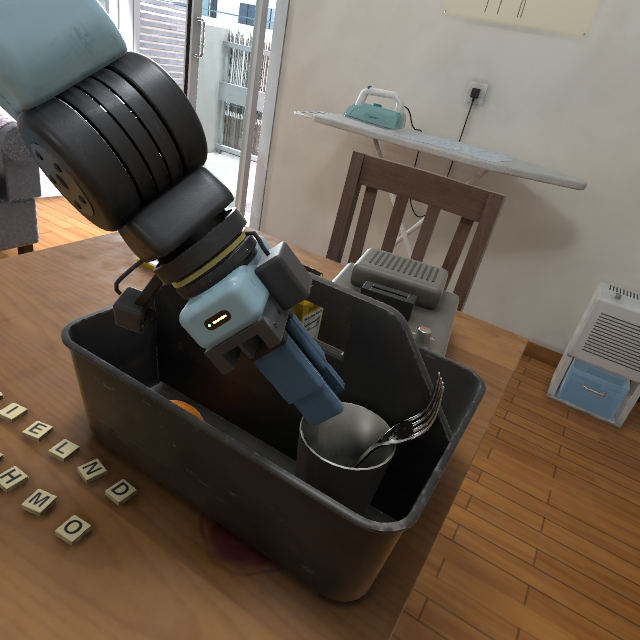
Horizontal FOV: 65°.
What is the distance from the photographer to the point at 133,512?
0.45 meters

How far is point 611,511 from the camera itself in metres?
1.65

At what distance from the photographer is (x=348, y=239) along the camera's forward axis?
9.126ft

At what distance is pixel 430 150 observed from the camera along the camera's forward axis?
194.5cm

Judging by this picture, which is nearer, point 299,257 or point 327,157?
point 299,257

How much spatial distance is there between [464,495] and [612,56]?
1740 millimetres

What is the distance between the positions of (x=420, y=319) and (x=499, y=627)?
3.108 feet

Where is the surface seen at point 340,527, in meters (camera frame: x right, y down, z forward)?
(0.014, 0.147, 0.355)

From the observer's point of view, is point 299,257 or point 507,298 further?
point 507,298

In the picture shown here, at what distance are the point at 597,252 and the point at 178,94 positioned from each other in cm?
229.6

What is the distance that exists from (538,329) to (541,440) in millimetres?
693

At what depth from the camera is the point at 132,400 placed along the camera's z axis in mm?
435

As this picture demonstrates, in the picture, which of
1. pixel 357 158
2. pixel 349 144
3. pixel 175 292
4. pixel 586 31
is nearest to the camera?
pixel 175 292

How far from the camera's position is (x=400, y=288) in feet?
2.47

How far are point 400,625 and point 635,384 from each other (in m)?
1.44

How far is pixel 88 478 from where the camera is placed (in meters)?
0.46

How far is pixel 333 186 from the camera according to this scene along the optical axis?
2719 mm

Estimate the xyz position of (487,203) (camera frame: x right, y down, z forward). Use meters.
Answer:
(0.396, -0.275, 1.187)

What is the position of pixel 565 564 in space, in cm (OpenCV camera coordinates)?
(69.7, 69.4, 142.6)

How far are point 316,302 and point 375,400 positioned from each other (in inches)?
4.03

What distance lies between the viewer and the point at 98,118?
0.885 ft

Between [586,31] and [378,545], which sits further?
[586,31]

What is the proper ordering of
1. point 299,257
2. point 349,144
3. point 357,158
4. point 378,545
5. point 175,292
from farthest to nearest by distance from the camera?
1. point 349,144
2. point 357,158
3. point 299,257
4. point 175,292
5. point 378,545
